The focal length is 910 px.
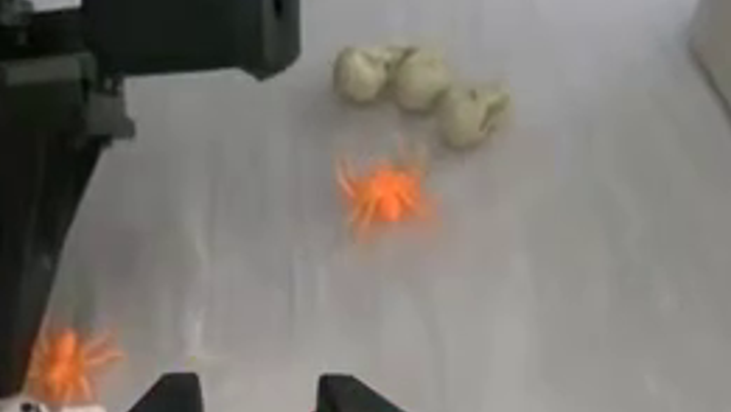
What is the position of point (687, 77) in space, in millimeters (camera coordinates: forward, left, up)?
(283, -89, 36)

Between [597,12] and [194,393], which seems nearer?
[194,393]

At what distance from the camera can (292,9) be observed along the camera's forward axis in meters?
0.214

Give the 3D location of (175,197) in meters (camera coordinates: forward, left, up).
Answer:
(0.264, 0.056, 0.003)

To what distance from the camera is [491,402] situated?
232 mm

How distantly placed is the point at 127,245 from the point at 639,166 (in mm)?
144

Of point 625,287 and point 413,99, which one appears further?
point 413,99

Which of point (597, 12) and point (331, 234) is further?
point (597, 12)

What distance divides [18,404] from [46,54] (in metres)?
0.091

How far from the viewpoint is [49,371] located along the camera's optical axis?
0.231m

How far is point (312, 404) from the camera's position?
231 mm

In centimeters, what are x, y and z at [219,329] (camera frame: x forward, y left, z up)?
(24.2, 4.0, -3.3)

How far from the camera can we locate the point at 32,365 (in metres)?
0.232

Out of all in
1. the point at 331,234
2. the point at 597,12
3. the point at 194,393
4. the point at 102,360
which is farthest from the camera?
the point at 597,12

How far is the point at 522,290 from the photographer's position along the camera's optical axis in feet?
0.815

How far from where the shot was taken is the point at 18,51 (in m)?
0.195

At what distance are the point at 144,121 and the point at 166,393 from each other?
7.67 inches

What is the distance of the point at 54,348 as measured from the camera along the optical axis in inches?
9.27

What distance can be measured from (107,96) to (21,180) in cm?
2.9

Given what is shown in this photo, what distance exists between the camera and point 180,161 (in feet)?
0.888

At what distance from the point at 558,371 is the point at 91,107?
0.430 ft

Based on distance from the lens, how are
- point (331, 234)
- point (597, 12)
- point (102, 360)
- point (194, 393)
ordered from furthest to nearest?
point (597, 12), point (331, 234), point (102, 360), point (194, 393)

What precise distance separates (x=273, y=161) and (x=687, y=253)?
114 mm
